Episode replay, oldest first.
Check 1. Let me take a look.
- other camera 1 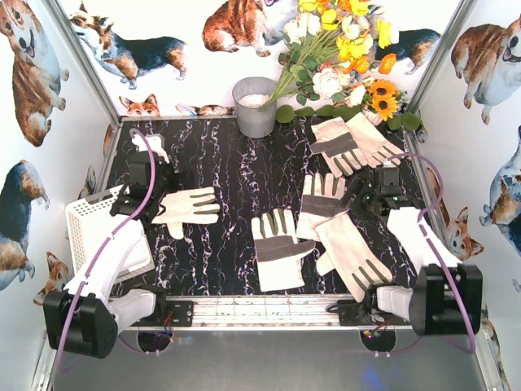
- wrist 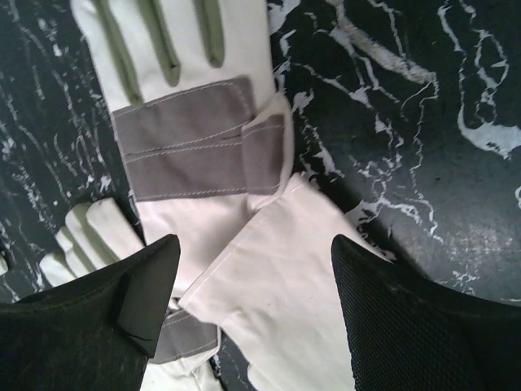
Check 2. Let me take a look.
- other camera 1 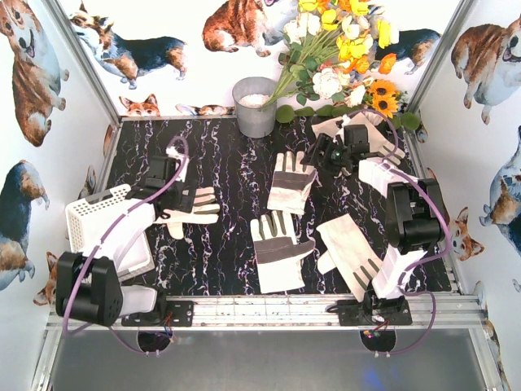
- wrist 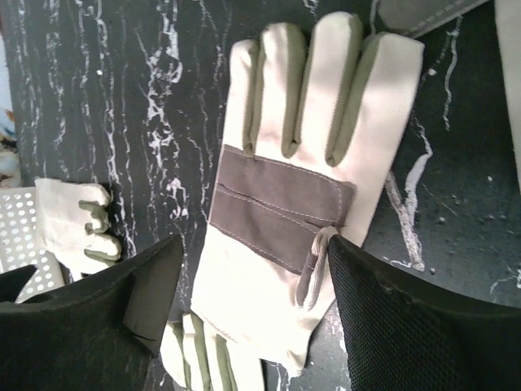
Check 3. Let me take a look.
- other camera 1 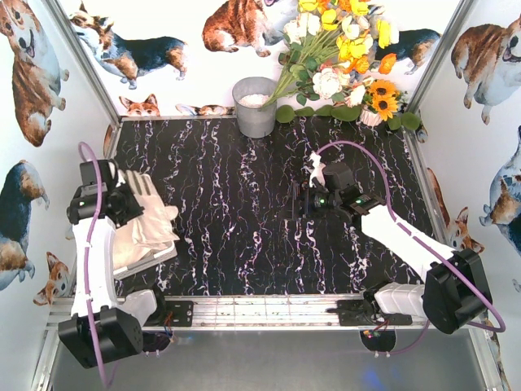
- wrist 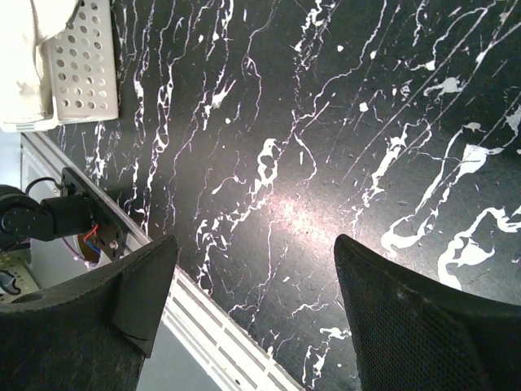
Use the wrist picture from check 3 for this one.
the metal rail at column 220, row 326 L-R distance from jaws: left by 45 millimeters
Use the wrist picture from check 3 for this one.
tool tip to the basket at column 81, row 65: 368 millimeters
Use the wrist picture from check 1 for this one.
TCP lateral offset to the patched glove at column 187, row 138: left by 49 millimeters
